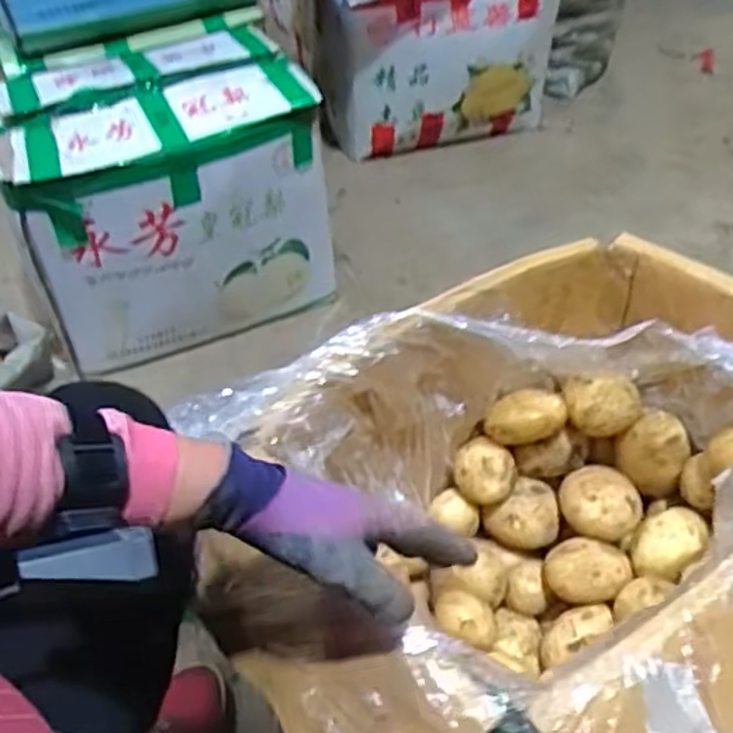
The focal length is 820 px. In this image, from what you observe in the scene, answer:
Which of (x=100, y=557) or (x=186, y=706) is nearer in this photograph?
(x=100, y=557)

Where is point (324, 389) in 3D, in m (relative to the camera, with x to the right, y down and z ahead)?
(-0.037, 0.020, 0.714)

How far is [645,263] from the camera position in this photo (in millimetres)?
865

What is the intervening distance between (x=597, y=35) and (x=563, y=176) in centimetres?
46.3

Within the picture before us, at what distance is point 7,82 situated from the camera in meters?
1.312

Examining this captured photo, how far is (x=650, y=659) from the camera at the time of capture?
0.524 m

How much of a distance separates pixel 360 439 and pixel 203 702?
1.159 ft

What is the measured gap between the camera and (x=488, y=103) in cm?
179.7

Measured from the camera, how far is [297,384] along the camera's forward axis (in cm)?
71.6

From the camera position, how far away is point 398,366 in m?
0.782

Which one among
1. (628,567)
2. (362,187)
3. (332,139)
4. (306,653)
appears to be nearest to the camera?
(306,653)

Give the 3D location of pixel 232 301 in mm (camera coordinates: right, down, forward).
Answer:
(-215, -104, 1318)

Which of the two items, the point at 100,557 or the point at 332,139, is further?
the point at 332,139

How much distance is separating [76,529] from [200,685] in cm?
53.1

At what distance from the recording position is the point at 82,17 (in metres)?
1.394

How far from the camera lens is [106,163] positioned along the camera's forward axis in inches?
42.82

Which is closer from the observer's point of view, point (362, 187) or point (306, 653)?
point (306, 653)

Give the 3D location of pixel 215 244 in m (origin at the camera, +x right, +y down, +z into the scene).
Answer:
(-0.223, -0.181, 1.212)

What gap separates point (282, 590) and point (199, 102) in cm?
79.2

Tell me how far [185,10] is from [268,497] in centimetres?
118.4

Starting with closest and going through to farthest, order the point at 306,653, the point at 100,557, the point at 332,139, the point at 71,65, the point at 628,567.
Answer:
1. the point at 100,557
2. the point at 306,653
3. the point at 628,567
4. the point at 71,65
5. the point at 332,139

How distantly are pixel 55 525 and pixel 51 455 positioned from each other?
3.8 cm

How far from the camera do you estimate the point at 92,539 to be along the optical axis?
433mm
